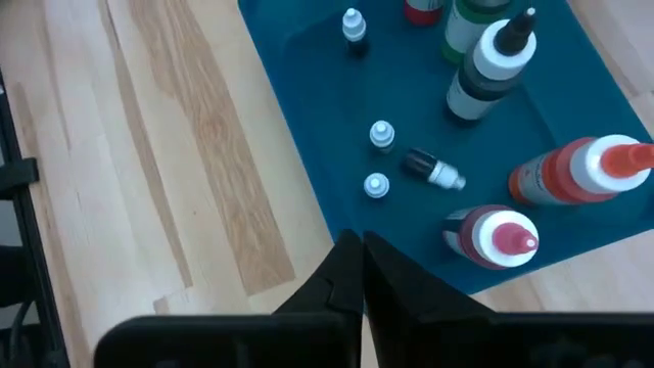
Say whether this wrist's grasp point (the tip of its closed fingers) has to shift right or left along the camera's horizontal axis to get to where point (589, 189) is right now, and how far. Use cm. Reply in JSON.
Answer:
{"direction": "right", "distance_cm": 11.9}

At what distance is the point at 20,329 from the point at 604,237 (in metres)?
0.465

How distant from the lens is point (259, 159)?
0.291 meters

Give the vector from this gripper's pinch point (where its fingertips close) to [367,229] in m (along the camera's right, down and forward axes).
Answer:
(0.021, 0.016, 0.157)

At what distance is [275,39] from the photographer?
27.8 cm

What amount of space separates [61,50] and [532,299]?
497 millimetres

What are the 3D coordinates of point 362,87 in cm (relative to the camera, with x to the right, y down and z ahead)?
(2.9, -8.4, 28.0)

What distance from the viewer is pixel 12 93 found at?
1.152 feet

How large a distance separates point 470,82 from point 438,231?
115 mm

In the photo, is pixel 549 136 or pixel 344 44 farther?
pixel 344 44

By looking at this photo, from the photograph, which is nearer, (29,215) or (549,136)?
(549,136)

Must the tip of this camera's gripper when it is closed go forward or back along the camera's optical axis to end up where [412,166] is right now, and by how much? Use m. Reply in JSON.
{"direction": "forward", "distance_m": 0.142}

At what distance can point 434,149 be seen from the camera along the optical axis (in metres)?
0.264

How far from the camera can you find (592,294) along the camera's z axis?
9.18 inches

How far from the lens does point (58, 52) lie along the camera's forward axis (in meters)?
0.346

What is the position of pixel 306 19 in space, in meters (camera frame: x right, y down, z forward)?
(-0.019, -0.142, 0.282)

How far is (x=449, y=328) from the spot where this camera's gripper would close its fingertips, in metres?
0.064

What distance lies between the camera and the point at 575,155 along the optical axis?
0.166 m

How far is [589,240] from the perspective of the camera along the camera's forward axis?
0.197m

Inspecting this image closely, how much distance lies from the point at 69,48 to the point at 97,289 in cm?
25.0

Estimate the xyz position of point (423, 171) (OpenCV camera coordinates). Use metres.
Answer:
(0.071, -0.011, 0.248)

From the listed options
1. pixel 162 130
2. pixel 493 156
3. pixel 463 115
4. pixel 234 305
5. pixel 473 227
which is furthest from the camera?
pixel 162 130

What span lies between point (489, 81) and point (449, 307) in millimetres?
159

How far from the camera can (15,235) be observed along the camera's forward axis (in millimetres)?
328

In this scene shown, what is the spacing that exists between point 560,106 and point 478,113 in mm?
64

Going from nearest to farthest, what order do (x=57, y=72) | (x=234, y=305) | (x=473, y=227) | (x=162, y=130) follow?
1. (x=473, y=227)
2. (x=234, y=305)
3. (x=162, y=130)
4. (x=57, y=72)

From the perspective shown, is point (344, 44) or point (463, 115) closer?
point (463, 115)
